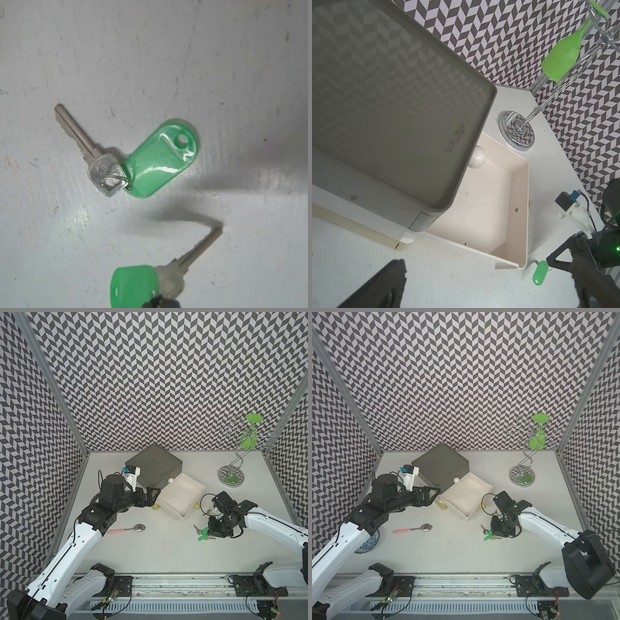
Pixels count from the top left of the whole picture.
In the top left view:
The camera sees the spot at (301, 296) at a depth of 5.6 inches.
The range from the camera to the spot at (239, 287) is 5.9 inches.
Looking through the camera, the spot at (300, 180) is about 4.6 inches away.
The front-to-back separation from the spot at (218, 119) back to the spot at (254, 297) is 1.4 inches.
